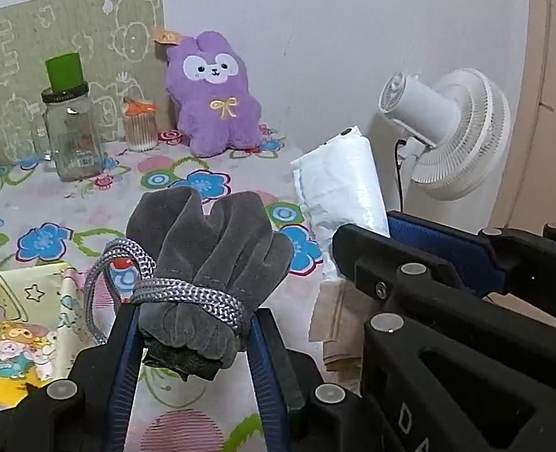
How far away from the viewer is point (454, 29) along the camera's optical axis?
33.86 inches

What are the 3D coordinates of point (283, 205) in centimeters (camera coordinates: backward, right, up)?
(-49.3, 0.7, 2.5)

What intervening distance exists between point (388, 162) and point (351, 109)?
7.81 inches

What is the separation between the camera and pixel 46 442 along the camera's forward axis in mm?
55

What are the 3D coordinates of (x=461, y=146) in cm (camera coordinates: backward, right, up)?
(-70.8, 36.4, 14.6)

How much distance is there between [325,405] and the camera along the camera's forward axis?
76 millimetres

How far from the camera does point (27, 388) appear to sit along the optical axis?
7.36 inches

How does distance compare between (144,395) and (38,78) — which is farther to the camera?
(38,78)

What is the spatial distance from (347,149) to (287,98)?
667 millimetres

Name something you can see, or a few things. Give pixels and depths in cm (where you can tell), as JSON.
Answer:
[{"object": "green lid", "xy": [65, 72], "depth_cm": 46.1}, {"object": "small container", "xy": [140, 127], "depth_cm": 60.1}, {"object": "purple plush rabbit", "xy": [217, 104], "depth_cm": 58.5}, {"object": "yellow cartoon-print fabric basket", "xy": [52, 298]}]

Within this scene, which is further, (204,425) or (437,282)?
(204,425)

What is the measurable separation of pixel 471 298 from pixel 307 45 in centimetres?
75.1

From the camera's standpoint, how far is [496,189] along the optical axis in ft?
4.06

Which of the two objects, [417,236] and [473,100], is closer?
[417,236]

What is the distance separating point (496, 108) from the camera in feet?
2.17

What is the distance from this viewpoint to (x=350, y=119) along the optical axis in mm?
873

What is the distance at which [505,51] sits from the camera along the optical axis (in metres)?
0.98

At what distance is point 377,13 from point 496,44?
0.47 metres
